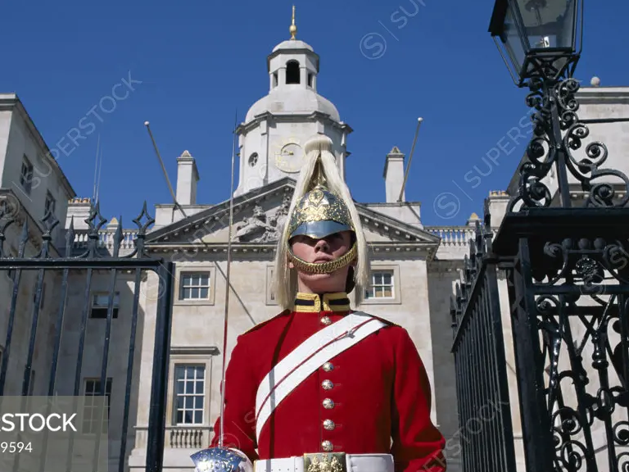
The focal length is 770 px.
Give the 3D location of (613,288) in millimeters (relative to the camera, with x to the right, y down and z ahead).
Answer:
(1504, 267, 3918)

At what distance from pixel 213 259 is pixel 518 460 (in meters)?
10.9

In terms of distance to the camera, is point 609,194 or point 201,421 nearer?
point 609,194

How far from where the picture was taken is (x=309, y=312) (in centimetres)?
400

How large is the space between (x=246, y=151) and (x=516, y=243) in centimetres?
2828

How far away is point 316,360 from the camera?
12.2ft

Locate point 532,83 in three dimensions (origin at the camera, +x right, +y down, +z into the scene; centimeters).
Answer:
(124, -86, 441)

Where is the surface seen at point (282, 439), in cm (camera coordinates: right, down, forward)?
(-15, 96, 359)

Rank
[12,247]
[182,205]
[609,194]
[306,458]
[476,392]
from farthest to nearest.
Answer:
1. [182,205]
2. [12,247]
3. [476,392]
4. [609,194]
5. [306,458]

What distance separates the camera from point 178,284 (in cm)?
2369

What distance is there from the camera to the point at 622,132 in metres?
22.3

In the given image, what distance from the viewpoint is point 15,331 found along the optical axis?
69.9ft

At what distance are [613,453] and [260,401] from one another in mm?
1723

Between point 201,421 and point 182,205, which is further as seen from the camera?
point 182,205

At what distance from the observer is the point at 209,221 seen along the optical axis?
81.1ft

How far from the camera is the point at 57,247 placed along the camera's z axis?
24.8 m

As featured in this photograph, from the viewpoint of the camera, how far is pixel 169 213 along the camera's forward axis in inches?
1029

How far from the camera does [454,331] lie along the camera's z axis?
235 inches

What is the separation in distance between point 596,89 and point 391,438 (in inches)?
813

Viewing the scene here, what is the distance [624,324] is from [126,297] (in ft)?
76.2

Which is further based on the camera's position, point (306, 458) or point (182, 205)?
point (182, 205)

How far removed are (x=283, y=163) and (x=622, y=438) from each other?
27.0 meters

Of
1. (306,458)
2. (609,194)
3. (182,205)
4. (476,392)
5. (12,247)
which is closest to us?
(306,458)
